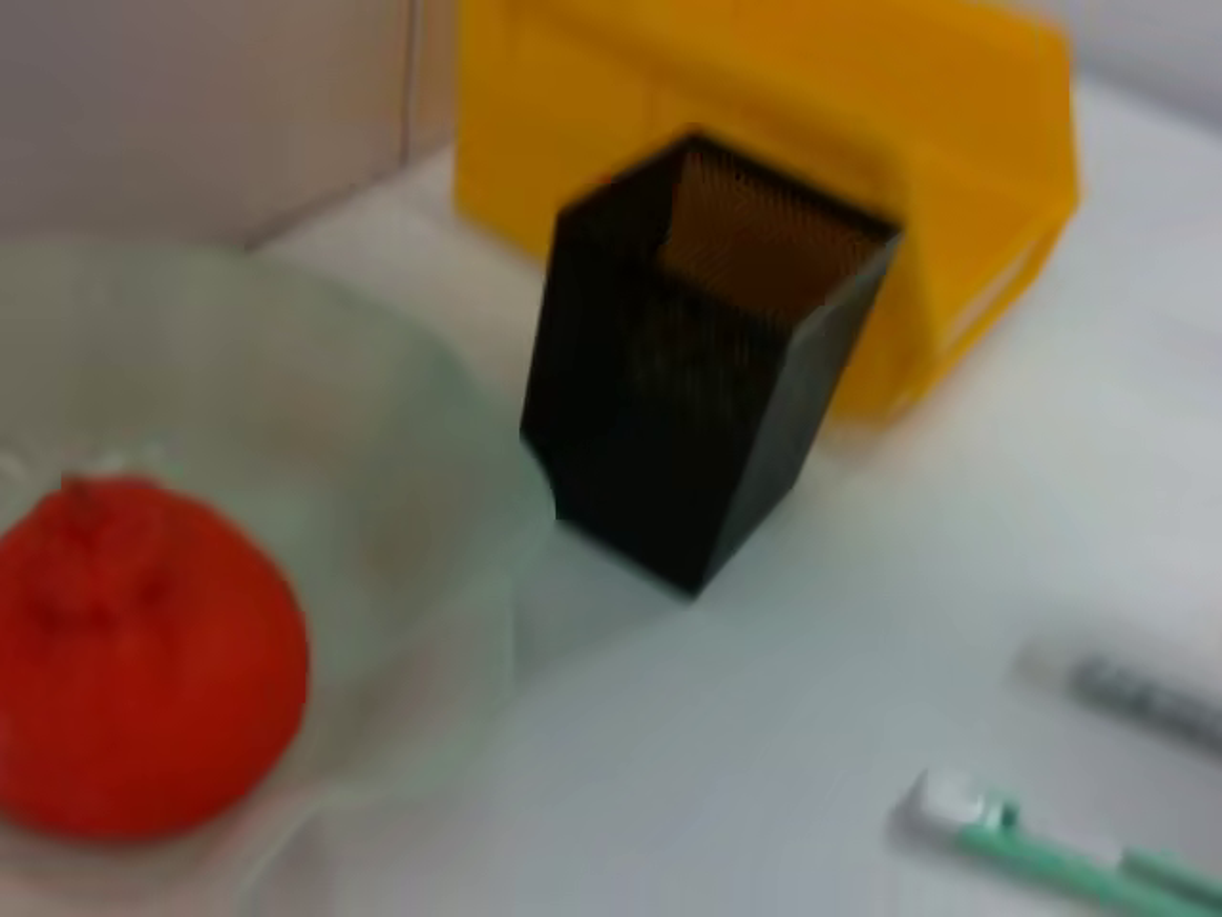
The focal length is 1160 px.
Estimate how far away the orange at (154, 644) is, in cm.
25.8
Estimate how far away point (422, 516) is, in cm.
32.4
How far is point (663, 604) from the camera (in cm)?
35.2
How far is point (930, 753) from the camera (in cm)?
32.8
